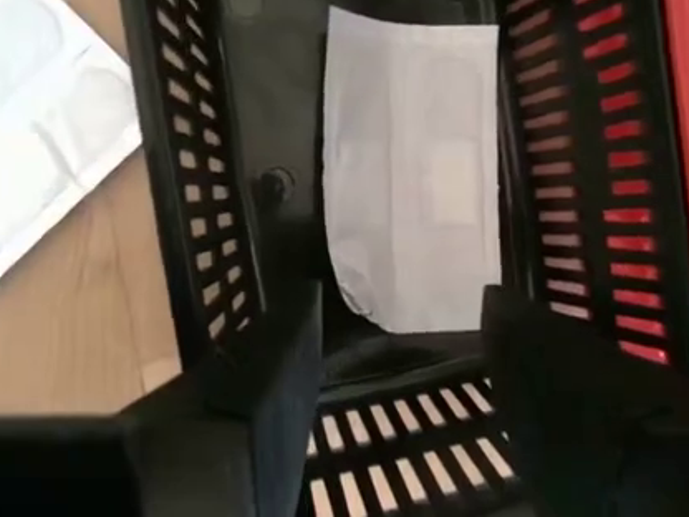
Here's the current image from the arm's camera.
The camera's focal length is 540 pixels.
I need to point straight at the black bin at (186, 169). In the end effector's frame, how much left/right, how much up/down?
Left: 4.4 cm, then up: 2.7 cm

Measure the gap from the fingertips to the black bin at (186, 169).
Around 5.2 cm

